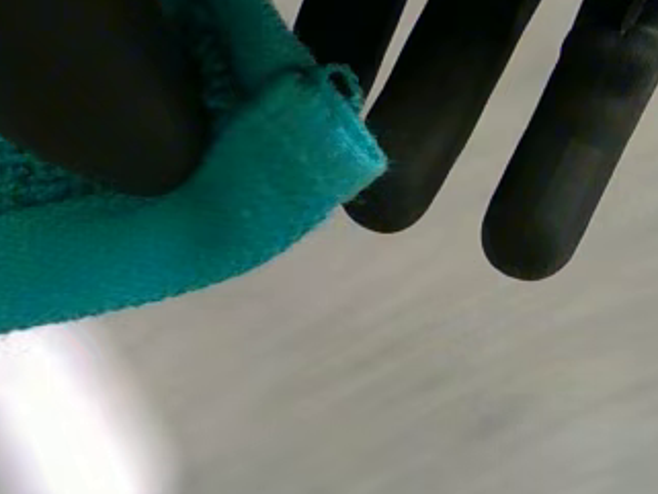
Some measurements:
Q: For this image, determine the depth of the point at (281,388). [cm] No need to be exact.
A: ~63 centimetres
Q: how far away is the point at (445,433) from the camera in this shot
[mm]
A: ~633 millimetres
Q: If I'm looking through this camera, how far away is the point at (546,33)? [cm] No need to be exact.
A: ~54 centimetres
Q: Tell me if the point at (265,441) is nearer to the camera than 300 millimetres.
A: no
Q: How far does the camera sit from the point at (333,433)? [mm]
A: ~641 millimetres
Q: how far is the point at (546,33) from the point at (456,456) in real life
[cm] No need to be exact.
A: ~32 centimetres
